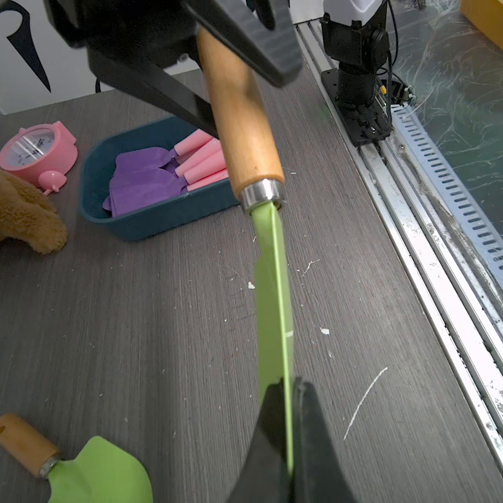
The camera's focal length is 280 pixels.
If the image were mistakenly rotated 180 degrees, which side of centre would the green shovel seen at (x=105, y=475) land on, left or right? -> right
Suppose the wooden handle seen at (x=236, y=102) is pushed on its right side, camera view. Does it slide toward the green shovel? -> yes
